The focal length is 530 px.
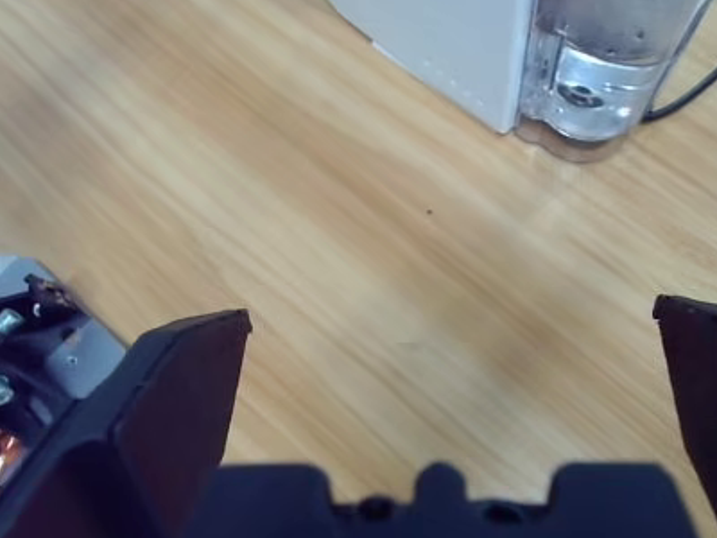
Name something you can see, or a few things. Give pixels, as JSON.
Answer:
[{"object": "clear water tank", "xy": [619, 20]}]

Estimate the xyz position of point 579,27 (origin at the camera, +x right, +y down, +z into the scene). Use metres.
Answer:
(0.107, -0.116, 0.260)

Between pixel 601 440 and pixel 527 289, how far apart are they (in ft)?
0.34

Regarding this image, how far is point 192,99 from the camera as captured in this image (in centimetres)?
42.5

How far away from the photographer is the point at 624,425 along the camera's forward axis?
28.5 cm

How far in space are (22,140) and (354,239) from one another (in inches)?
10.24

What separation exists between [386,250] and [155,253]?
0.508 ft

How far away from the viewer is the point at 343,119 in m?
0.40

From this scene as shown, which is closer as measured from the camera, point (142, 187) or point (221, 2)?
point (142, 187)

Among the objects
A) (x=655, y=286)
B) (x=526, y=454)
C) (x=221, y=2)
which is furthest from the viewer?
(x=221, y=2)

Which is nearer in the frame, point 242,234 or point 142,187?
point 242,234

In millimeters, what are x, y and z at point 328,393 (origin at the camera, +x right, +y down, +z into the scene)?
(-18, 76, 325)

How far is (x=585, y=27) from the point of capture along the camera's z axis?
0.26 metres

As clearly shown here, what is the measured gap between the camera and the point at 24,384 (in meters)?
0.34

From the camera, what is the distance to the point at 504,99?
33.6 cm

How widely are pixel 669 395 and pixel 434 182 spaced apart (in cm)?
20.2

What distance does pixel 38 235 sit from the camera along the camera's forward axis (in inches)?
15.94

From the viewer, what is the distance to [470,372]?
0.31 metres
